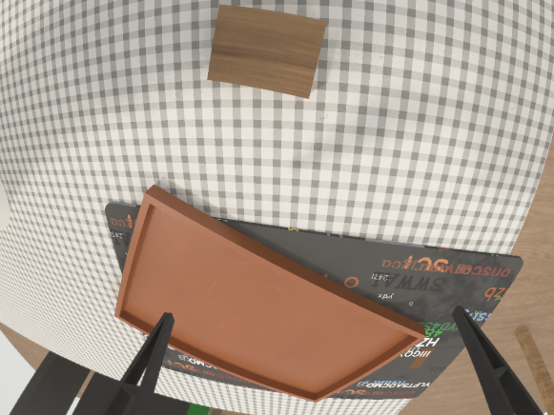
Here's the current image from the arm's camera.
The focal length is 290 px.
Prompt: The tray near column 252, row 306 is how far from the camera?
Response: I'd estimate 19.4 cm.

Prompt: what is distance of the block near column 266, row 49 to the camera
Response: Looks like 10.4 cm.

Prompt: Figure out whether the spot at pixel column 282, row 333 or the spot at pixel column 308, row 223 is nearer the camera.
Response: It's the spot at pixel column 308, row 223.

